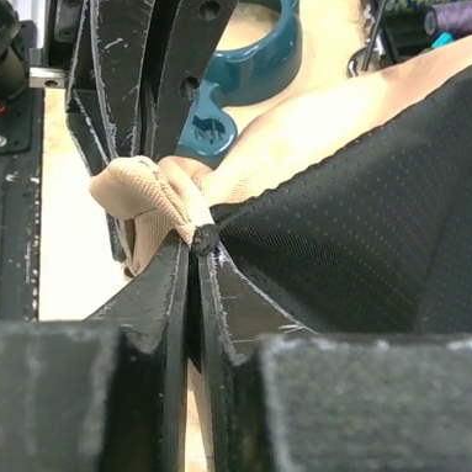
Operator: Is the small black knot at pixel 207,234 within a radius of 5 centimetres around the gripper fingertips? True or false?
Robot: True.
